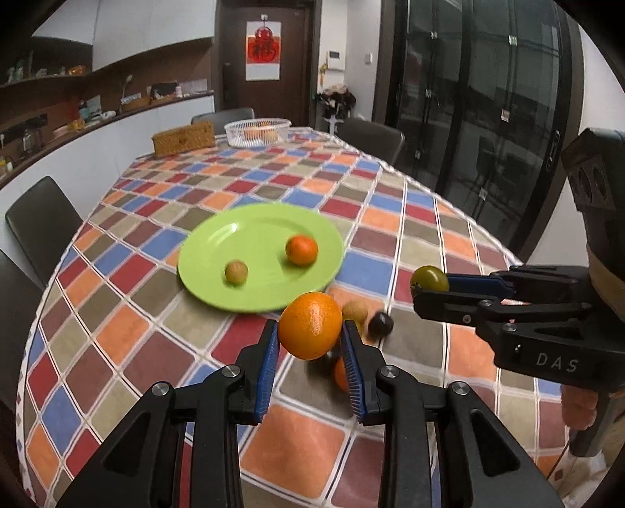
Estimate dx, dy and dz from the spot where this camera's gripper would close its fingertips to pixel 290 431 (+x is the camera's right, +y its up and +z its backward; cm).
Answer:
(-1.6, -10.0, -3.1)

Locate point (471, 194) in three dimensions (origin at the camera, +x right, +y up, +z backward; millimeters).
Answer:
(996, 441, -1189)

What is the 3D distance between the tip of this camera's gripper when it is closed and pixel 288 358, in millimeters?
102

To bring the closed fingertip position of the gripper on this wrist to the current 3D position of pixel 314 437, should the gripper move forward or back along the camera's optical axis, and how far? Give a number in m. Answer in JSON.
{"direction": "forward", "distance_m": 0.028}

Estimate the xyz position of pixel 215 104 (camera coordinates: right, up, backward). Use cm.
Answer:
(-78.1, 133.4, -155.9)

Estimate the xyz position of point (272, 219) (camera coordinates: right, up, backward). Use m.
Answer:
(-0.059, 0.074, -0.374)

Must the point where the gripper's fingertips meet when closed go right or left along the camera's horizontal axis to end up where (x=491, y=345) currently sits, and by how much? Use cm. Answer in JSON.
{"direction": "right", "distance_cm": 8.3}

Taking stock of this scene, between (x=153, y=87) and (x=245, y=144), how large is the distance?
1556 millimetres

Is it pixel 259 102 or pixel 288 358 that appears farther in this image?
pixel 259 102

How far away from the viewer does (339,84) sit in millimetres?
1846

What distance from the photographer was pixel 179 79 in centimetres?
134.5

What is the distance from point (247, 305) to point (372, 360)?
0.17 meters

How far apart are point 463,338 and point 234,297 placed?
0.27 meters

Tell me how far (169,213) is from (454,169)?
1557 mm

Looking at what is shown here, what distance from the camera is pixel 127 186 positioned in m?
0.55

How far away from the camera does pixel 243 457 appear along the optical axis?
0.14 metres

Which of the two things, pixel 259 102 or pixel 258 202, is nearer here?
pixel 258 202

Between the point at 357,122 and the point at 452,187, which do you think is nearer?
the point at 357,122

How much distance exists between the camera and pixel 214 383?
71 mm

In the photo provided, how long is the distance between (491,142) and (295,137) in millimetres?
1098

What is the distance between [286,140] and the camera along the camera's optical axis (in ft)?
2.79

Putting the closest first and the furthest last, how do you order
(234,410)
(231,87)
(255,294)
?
(234,410), (255,294), (231,87)

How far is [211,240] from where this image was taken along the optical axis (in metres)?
0.33

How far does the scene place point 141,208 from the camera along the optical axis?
437 millimetres

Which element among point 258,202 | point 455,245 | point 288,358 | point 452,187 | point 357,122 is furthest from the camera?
point 452,187

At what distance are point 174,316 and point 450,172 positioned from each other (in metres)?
1.64

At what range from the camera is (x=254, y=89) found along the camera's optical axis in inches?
72.25
